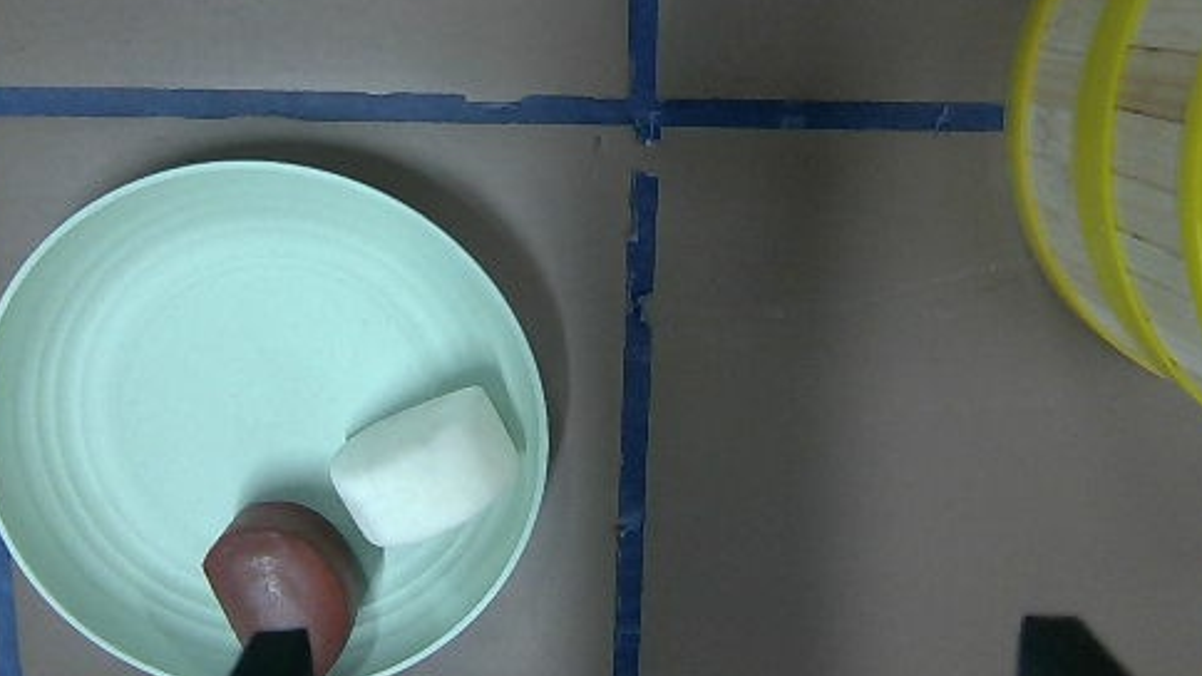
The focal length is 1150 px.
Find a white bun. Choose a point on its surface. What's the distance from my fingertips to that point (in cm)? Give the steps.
Where the fingertips would meet: at (657, 656), depth ≈ 16.0 cm
White bun: at (423, 468), depth ≈ 38.8 cm
Forward = object depth − fingertip depth = 38.8 − 16.0 = 22.8 cm
Right of the fingertips ≈ -6.1 cm
Down from the fingertips ≈ 1.8 cm
Straight-line distance = √(forward² + right² + down²) = √(22.8² + (-6.1)² + 1.8²) = 23.7 cm
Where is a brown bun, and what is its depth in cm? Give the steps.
Location: (284, 575)
Opposite edges: (214, 547), (356, 613)
Apparent size = √((356 − 214)² + (613 − 547)²) = 157 px
Physical size ≈ 5.5 cm
Distance from the camera = focal length × physical size ÷ apparent size = 1150 × 5.5 ÷ 157 = 40.3 cm
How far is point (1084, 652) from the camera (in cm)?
13.6
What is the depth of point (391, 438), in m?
0.395
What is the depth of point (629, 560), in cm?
44.5
